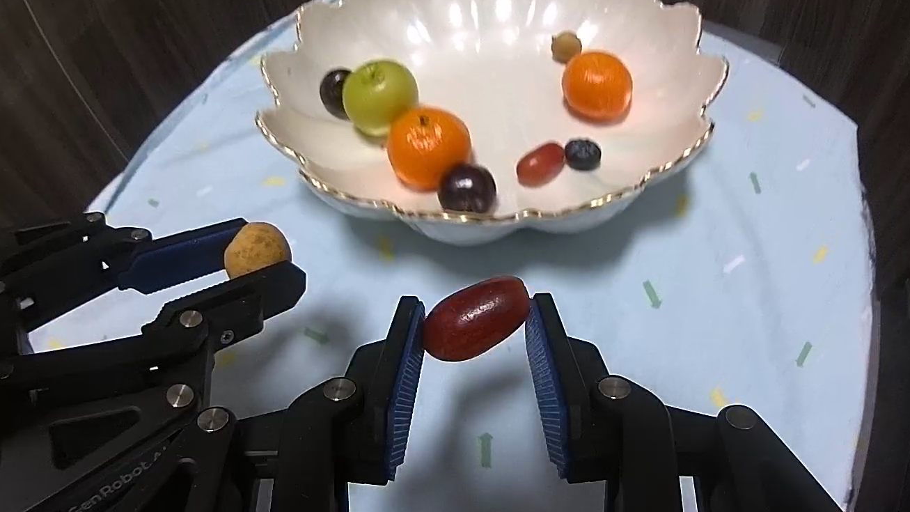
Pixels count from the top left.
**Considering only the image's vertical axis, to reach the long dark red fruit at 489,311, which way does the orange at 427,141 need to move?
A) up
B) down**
B)

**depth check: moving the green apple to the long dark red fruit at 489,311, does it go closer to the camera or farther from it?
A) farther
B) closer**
B)

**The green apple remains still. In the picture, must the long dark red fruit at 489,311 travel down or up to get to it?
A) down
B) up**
B)

